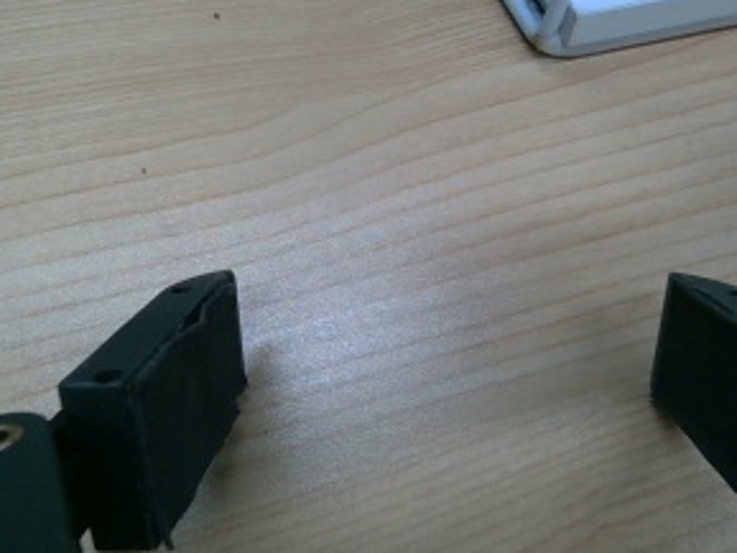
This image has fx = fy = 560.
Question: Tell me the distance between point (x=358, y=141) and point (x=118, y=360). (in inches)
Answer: about 3.3 in

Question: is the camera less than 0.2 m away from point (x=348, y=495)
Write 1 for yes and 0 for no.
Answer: 1

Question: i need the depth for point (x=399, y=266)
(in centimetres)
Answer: about 11.6 cm

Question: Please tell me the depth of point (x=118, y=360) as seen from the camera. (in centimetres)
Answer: about 6.5 cm

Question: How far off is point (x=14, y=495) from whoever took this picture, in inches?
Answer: about 2.0 in

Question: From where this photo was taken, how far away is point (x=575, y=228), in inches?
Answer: about 4.7 in

